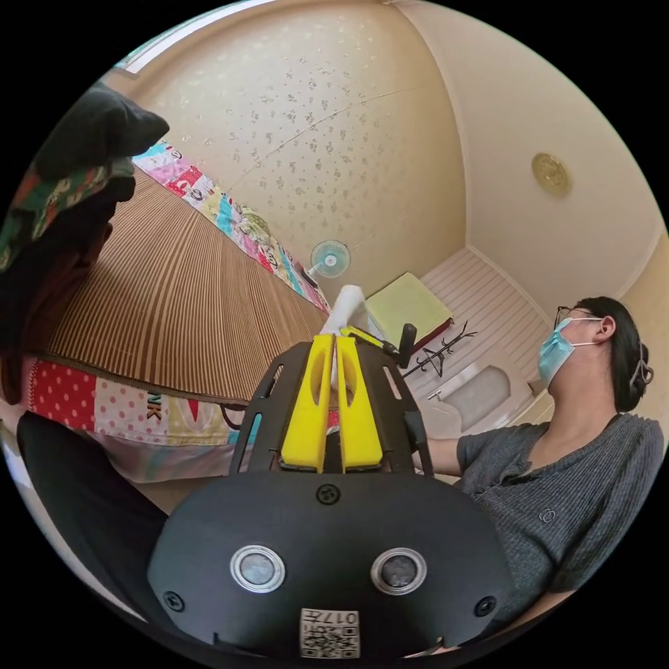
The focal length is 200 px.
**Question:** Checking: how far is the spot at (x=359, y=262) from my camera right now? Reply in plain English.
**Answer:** Judging by eye, the spot at (x=359, y=262) is 2.64 meters from the camera.

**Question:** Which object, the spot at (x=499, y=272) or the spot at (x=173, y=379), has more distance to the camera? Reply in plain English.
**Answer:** Depth comparison of the spot at (x=499, y=272) and the spot at (x=173, y=379): the farther is the spot at (x=499, y=272).

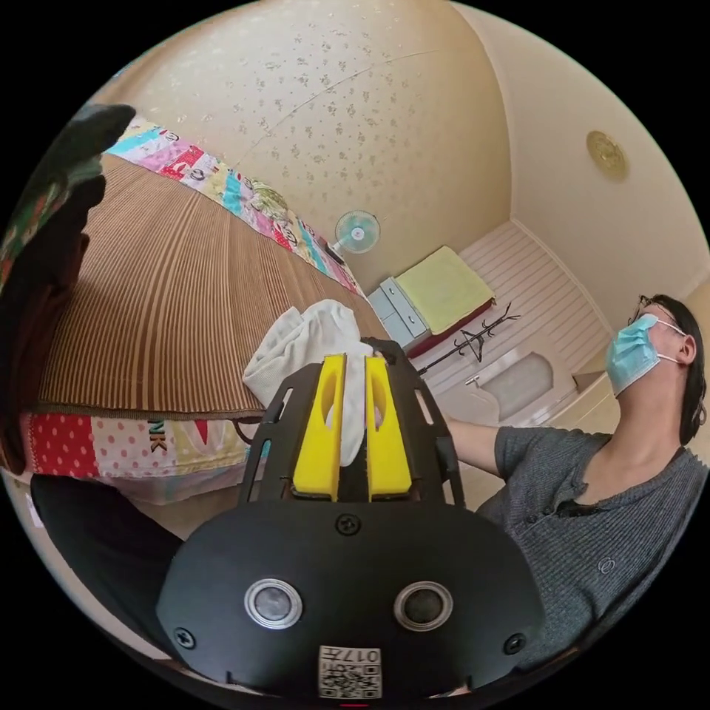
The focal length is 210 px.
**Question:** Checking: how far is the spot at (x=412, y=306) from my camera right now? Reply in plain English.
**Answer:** Judging by eye, the spot at (x=412, y=306) is 2.79 meters from the camera.

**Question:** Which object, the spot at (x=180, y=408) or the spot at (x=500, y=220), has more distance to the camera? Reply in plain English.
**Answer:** Depth comparison of the spot at (x=180, y=408) and the spot at (x=500, y=220): the farther is the spot at (x=500, y=220).

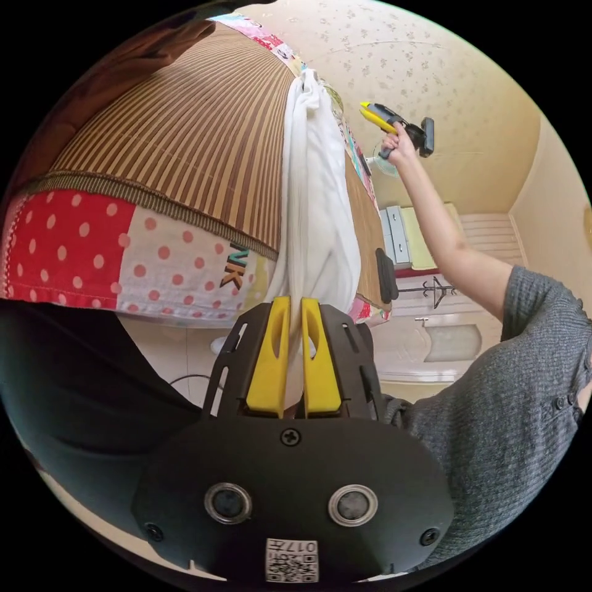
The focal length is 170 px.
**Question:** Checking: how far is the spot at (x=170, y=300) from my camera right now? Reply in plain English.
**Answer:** Judging by eye, the spot at (x=170, y=300) is 0.14 meters from the camera.

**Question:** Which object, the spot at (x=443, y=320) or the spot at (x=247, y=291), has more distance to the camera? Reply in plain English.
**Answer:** Depth comparison of the spot at (x=443, y=320) and the spot at (x=247, y=291): the farther is the spot at (x=443, y=320).

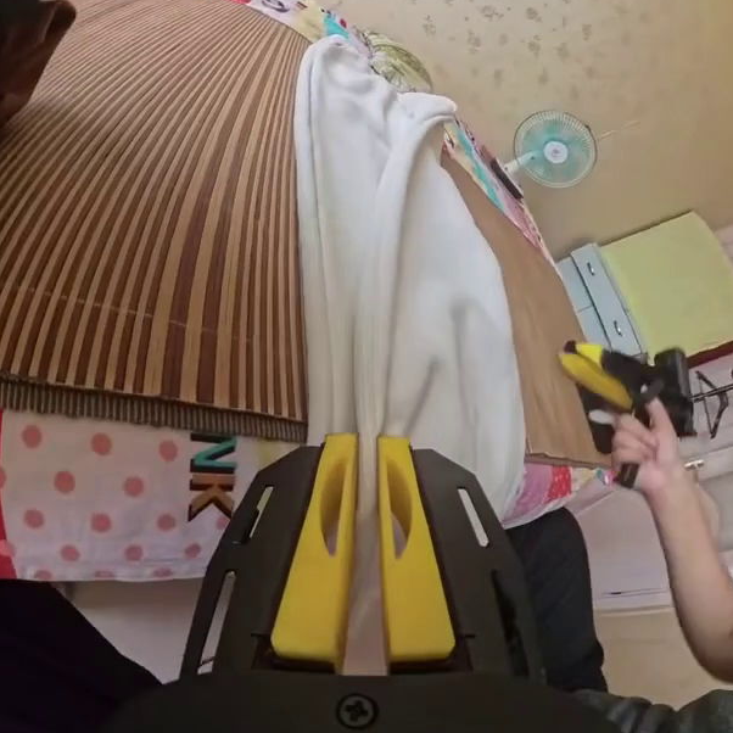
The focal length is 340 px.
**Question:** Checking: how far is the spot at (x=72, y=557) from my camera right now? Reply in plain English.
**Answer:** Judging by eye, the spot at (x=72, y=557) is 0.12 meters from the camera.

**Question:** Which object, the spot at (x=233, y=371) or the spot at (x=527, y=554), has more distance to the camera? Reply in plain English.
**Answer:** Depth comparison of the spot at (x=233, y=371) and the spot at (x=527, y=554): the farther is the spot at (x=527, y=554).

